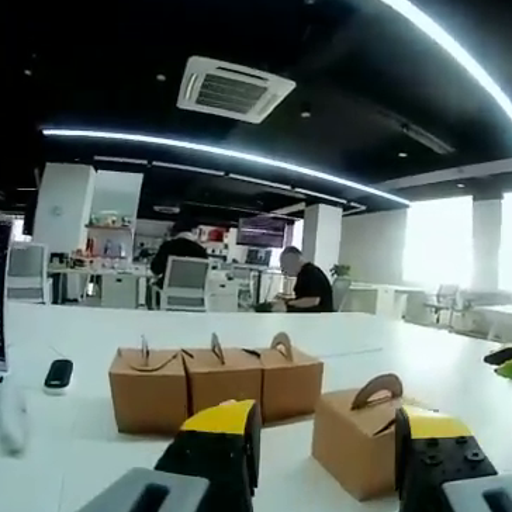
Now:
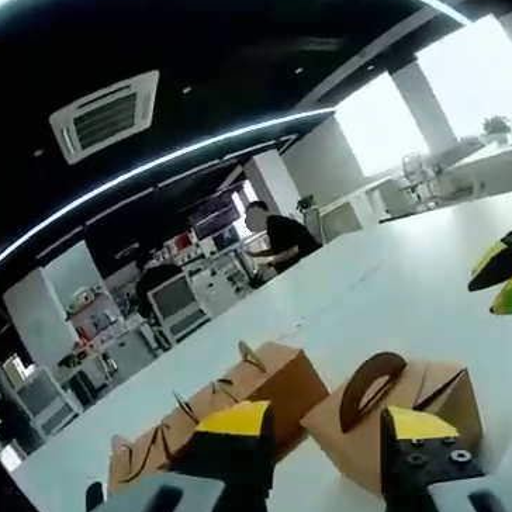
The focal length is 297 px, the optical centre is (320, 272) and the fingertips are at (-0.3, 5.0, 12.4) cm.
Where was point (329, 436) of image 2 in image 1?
[339, 412]
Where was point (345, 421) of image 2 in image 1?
[356, 404]
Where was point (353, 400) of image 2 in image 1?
[367, 394]
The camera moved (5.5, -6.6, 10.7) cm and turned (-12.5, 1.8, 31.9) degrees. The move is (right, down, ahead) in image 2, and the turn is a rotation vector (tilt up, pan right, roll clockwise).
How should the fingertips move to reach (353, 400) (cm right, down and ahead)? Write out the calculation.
In image 1: (367, 394)
Lens distortion: small
Corrected for the turn = (367, 394) rotated by (12.5, -1.8, -31.9) degrees = (393, 289)
Parallax in y = 289 − 400 = -111 px
Pixels from centre = 289 − 272 = 17 px
Depth = (focal length × move down − pixels from centre × move ahead) / parallax = (297 × (-6.6) − 17 × 10.7) / (-111) = (-1960.2 − 181.9) / (-111) = -2142.1 / (-111) = 19.3 cm
Right of the camera ≈ 2.3 cm
Down from the camera ≈ 8.9 cm
Offset = (right, down, depth) − fingertips = (2.3, 8.9, 19.3) − (-0.3, 5.0, 12.4) = (2.6, 3.9, 6.9) cm
Would closing now pinch that exact spot? no
